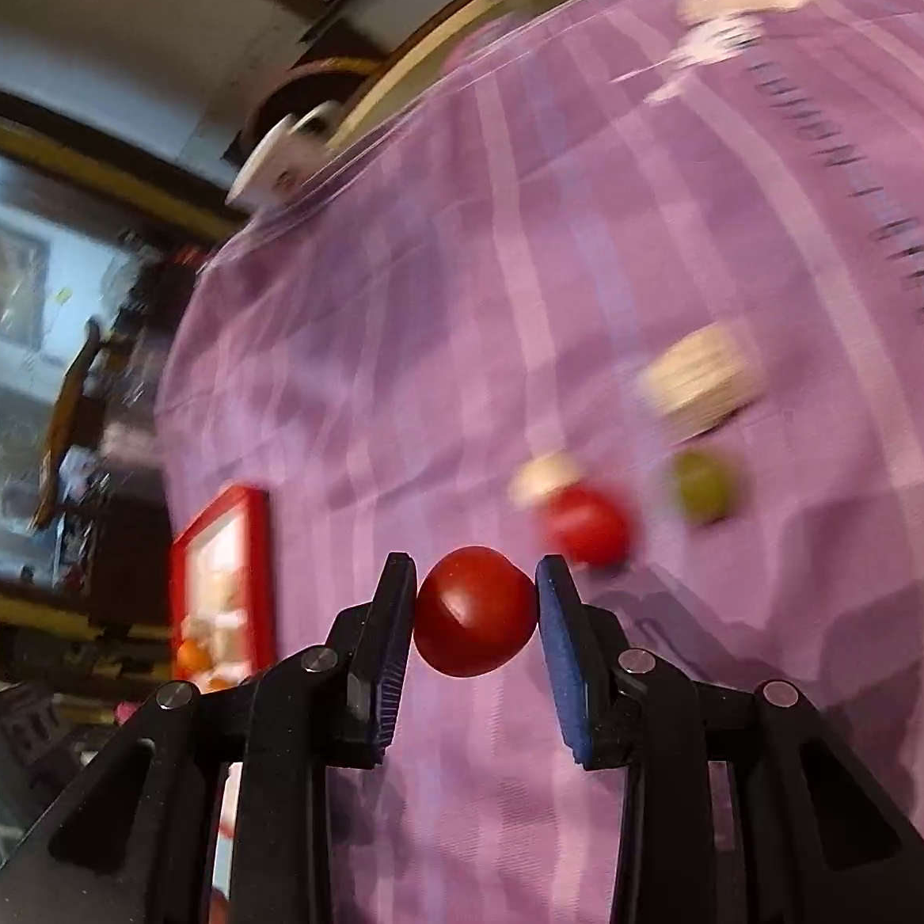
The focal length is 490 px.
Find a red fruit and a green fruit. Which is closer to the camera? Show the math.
Red fruit: pixel (476, 604), depth ≈ 10.8 cm
Green fruit: pixel (705, 479), depth ≈ 13.6 cm
Compare the depths: 10.8 < 13.6
Answer: red fruit
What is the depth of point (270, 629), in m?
0.311
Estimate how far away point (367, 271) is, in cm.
35.3
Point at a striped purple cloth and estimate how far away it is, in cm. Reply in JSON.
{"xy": [462, 300], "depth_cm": 25.6}
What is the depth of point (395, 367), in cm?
28.8
